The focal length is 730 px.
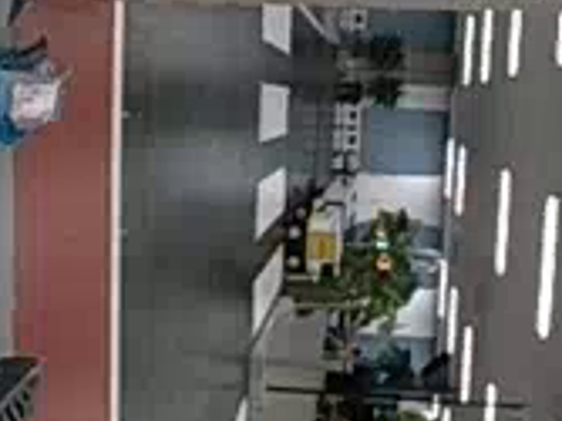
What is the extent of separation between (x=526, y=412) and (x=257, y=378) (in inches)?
105.19

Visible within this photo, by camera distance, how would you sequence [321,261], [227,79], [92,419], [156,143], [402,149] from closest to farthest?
1. [92,419]
2. [156,143]
3. [227,79]
4. [321,261]
5. [402,149]

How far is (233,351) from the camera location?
607.8cm

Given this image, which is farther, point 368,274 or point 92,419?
point 368,274

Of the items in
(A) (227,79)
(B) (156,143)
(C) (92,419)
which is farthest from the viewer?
(A) (227,79)

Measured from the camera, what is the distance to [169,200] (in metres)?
4.108

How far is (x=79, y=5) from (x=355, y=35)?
27.428 feet

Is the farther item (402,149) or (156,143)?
(402,149)

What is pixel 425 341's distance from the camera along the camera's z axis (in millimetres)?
10412

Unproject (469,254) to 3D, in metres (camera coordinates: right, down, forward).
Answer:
(2.515, 0.577, 9.590)

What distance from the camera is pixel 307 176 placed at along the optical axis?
10.726 m

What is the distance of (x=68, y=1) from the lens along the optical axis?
2699 mm

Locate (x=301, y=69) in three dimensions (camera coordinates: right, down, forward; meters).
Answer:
(0.276, -1.844, 9.415)

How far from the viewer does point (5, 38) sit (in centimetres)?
217.7

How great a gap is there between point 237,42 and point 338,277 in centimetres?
424.8

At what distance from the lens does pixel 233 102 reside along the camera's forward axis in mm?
5645

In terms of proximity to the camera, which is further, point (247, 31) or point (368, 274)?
point (368, 274)

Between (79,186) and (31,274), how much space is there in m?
0.453

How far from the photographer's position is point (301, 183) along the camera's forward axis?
10.127 metres

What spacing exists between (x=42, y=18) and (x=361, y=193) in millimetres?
8664

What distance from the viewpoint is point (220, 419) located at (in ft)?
18.663

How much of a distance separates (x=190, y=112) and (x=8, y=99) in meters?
2.395

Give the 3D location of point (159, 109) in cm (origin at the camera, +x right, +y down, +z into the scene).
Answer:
(-62.6, -53.2, 384.4)
